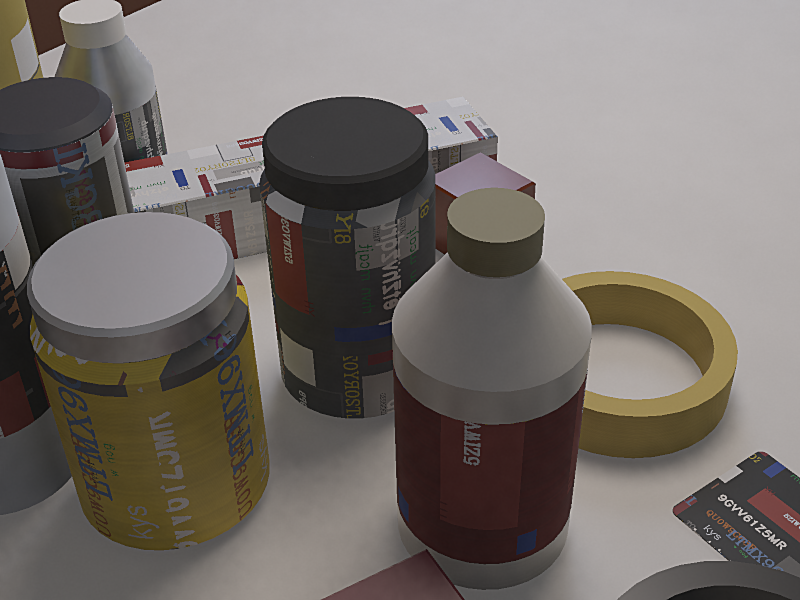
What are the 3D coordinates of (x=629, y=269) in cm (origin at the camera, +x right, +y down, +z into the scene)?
(11.5, -1.5, 55.0)

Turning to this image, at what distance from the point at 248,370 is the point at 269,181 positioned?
0.073 meters

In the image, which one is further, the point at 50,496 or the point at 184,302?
the point at 50,496

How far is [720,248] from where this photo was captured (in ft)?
1.847

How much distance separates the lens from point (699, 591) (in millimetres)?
344

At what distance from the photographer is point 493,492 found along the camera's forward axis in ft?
1.208

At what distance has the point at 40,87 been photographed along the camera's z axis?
428 mm

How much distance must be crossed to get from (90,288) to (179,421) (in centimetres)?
5.4

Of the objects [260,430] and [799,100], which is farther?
[799,100]

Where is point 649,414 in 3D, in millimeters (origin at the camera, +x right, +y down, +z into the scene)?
(99, 46, 437)

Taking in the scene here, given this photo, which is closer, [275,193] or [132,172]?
[275,193]

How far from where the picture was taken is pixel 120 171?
1.418 feet

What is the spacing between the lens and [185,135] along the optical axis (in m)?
0.662

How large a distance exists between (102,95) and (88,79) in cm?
12.4

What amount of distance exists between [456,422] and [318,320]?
0.331 ft

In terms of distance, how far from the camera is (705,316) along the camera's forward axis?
48.3 cm

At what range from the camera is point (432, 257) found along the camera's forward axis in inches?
17.35

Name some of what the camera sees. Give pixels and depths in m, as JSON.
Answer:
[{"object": "bottle", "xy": [489, 397], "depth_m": 0.341}]
